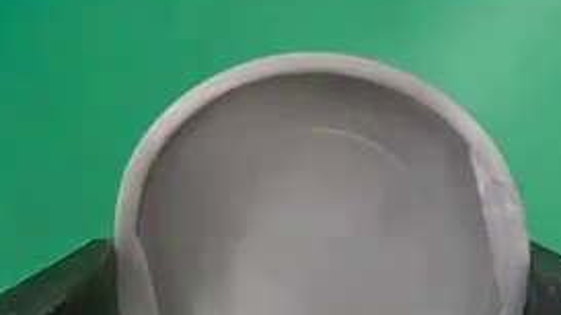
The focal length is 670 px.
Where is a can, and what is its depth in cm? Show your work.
Location: (321, 254)
Edge pixels: (118, 257), (529, 257)
Size in the image = 529 - 118 = 411 px
Physical size ≈ 6.1 cm
Depth = focal length × physical size / size in the image = 670 × 6.1 / 411 = 9.9 cm
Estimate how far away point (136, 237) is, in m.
0.102
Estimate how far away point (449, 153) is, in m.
0.100
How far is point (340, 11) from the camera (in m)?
0.291
